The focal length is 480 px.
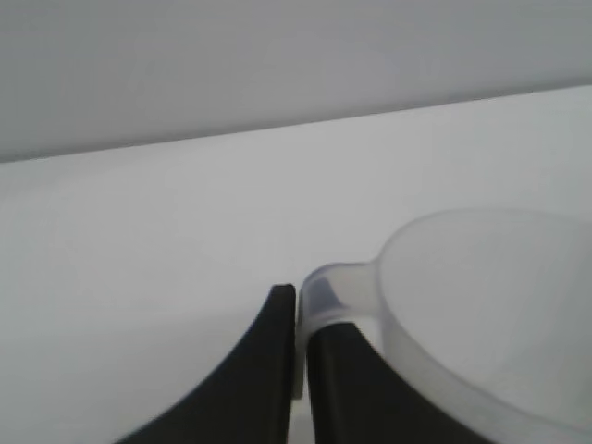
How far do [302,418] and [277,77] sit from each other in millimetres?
230

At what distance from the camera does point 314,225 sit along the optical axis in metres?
0.27

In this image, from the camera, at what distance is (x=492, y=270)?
0.24m

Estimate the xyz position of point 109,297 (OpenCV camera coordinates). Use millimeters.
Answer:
(-96, 44, 241)

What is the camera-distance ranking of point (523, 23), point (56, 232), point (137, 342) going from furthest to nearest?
point (523, 23)
point (56, 232)
point (137, 342)

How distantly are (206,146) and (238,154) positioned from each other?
0.088ft

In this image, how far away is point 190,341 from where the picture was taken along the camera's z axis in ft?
0.71

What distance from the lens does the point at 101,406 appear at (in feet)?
0.64

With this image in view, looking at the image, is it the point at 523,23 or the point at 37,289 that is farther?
the point at 523,23

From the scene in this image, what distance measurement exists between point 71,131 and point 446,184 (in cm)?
25.9

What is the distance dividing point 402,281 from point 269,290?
66mm

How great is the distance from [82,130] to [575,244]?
1.048 feet

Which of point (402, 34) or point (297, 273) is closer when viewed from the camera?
point (297, 273)

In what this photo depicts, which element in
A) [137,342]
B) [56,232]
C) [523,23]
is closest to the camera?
[137,342]

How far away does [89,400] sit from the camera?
0.20m

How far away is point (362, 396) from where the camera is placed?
7.3 cm

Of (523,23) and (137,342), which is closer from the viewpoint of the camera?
(137,342)

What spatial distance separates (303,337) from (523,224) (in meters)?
0.19

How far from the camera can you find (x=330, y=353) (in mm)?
87

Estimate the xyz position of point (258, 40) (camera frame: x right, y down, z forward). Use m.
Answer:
(-0.029, -0.112, 0.316)

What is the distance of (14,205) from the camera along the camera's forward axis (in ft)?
1.00

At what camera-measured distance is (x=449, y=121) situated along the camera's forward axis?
0.35m

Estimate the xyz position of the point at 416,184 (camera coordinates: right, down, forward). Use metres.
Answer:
(0.071, -0.015, 0.297)
